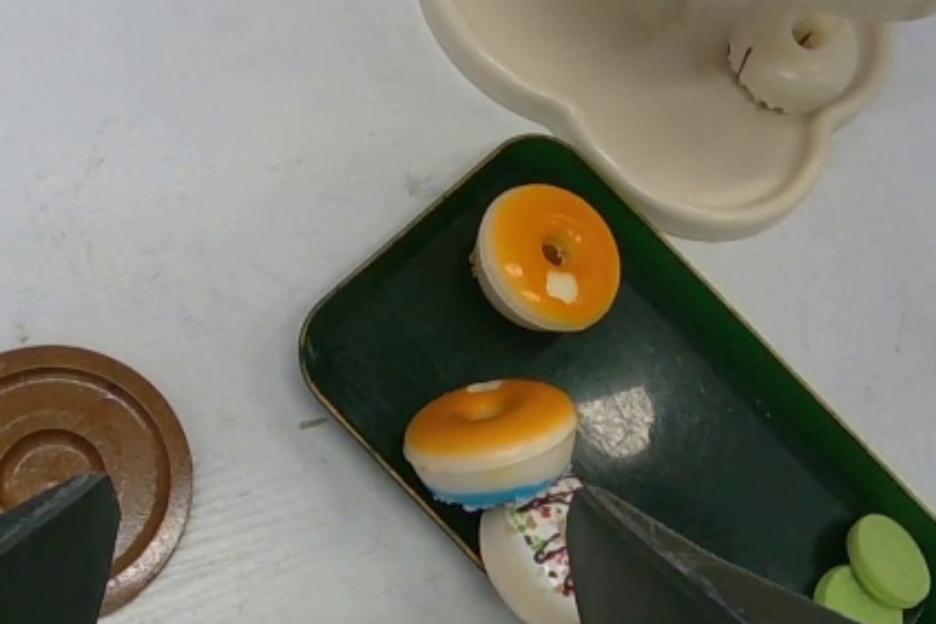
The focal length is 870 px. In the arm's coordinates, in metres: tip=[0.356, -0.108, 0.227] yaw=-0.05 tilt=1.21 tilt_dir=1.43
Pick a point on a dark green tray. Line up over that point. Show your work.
Dark green tray: pixel (742, 463)
Where the gripper would land: (230, 600)
Offset right in the picture ≈ 0.236 m
Offset up in the picture ≈ 0.071 m
Picture right, in the arm's axes = (cos(yaw), sin(yaw)) = (cos(-0.05), sin(-0.05)) = (0.999, -0.050)
Picture up, in the arm's axes = (-sin(yaw), cos(yaw)) = (0.050, 0.999)
Move = offset right * picture right + offset up * picture up = 0.236 * (0.999, -0.050) + 0.071 * (0.050, 0.999) = (0.239, 0.059) m
Target = tip + move = (0.356, -0.108) + (0.239, 0.059) = (0.595, -0.049) m
Distance to move = sqrt(0.239^2 + 0.059^2) = 0.246 m
Lined up already (within 0.02 m)? 0.246 >= 0.02, so no
